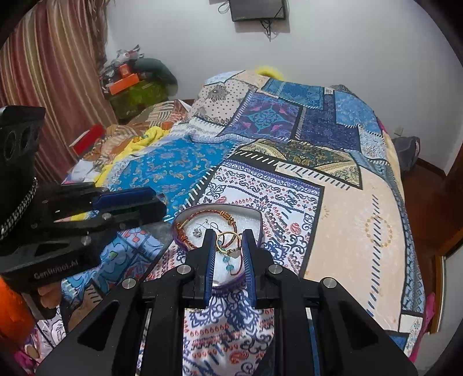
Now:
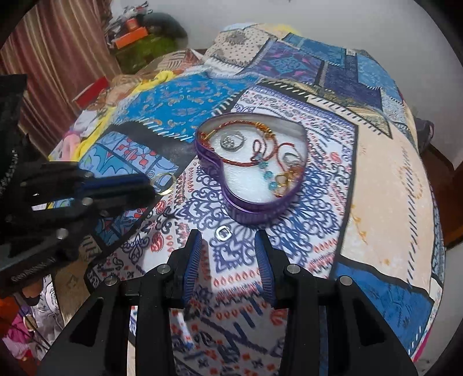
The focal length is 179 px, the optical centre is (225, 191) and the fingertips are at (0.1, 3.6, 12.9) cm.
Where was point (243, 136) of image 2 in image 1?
[210, 224]
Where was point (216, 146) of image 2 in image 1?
[189, 234]
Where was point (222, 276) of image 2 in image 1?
[195, 330]
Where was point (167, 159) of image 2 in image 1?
[154, 238]
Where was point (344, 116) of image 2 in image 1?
[311, 179]
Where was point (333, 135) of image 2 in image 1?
[296, 204]
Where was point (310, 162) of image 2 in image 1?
[270, 237]
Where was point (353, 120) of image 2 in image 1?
[320, 182]
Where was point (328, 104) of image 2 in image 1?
[296, 169]
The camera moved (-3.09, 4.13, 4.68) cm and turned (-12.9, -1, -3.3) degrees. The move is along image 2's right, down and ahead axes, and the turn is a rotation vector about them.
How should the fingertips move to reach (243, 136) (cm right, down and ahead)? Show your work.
Same point in image 1: (210, 224)
Lens distortion: small
Without the rotation = (210, 224) rotated by (12.9, 1, 3.3) degrees = (213, 183)
Disparity in y = 183 - 136 = 47 px
Pixels from centre = 183 - 191 = -8 px
Depth = (focal length * move down - pixels from centre * move ahead) / disparity = (179 * 4.13 - (-8) * 4.68) / 47 = (739.27 - (-37.44)) / 47 = 776.71 / 47 = 16.5 cm
Right of the camera: about 1.7 cm
Down from the camera: about -5.3 cm
From the fingertips = (right, down, depth) - fingertips = (1.7, -5.3, 16.5) - (0.1, 3.6, 12.9) = (1.6, -8.9, 3.6) cm
Would closing now pinch that exact spot? no
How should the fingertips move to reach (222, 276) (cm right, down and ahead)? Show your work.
Same point in image 1: (195, 330)
Lens distortion: too large to triangulate
Depth: about 11.5 cm
Right of the camera: about -0.3 cm
Down from the camera: about 6.0 cm
From the fingertips = (right, down, depth) - fingertips = (-0.3, 6.0, 11.5) - (0.1, 3.6, 12.9) = (-0.4, 2.4, -1.4) cm
Would closing now pinch that exact spot? no
